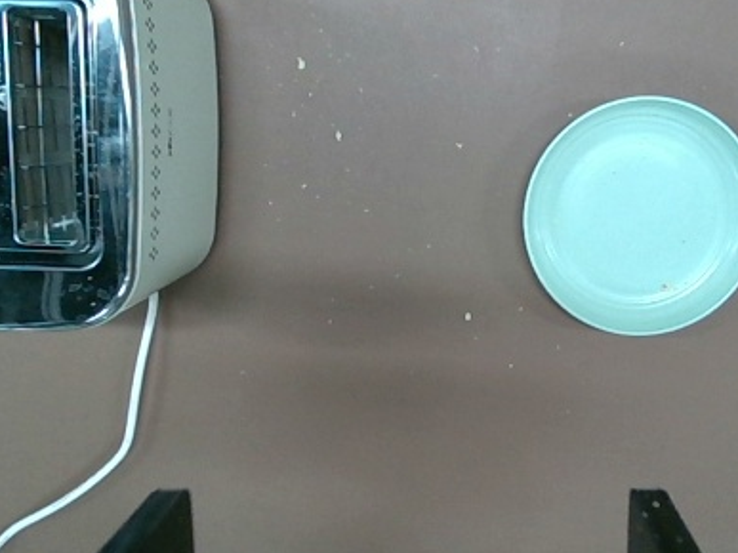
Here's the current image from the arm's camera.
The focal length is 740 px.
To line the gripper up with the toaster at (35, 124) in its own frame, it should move 24.6 cm to the left and 9.8 cm up.
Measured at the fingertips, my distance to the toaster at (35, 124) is 39.0 cm.
